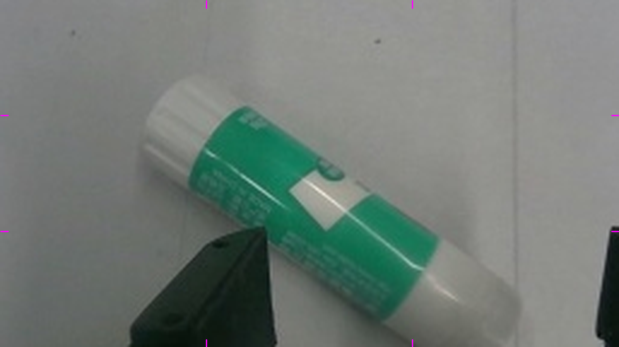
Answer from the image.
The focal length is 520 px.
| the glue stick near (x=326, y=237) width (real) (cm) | 2.4 |
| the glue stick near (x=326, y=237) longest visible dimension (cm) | 9.7 |
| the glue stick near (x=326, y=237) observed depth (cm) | 11.9 |
